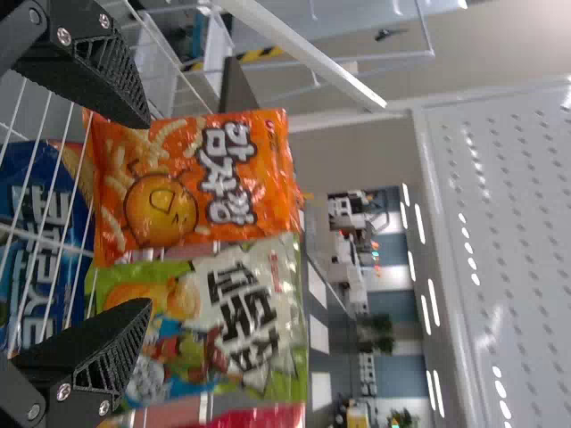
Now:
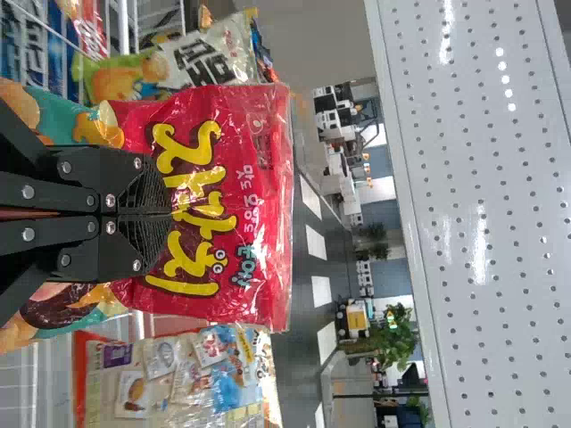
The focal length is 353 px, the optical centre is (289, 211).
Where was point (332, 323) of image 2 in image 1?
[330, 426]
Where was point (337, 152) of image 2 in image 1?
[347, 240]
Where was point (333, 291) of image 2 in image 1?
[333, 389]
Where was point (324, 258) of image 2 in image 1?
[326, 351]
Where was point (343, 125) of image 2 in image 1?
[353, 213]
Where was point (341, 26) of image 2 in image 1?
[363, 140]
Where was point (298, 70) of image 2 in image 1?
[318, 174]
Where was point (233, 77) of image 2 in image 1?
[275, 315]
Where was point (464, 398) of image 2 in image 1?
out of view
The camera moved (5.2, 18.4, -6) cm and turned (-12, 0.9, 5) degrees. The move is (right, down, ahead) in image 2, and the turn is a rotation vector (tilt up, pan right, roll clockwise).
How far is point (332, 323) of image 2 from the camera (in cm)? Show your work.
Same point in image 1: (330, 426)
Lens distortion: small
Corrected for the turn = (330, 426) rotated by (12, -0.9, -5) degrees = (335, 331)
Parallax in y = 331 − 323 = 8 px, too small to triangulate
Depth ≈ 690.7 cm
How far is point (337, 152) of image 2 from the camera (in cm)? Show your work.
Same point in image 1: (347, 240)
Lens distortion: small
Corrected for the turn = (347, 240) rotated by (12, -0.9, -5) degrees = (341, 161)
Parallax in y = 161 − 152 = 9 px, too small to triangulate
Depth ≈ 778.3 cm
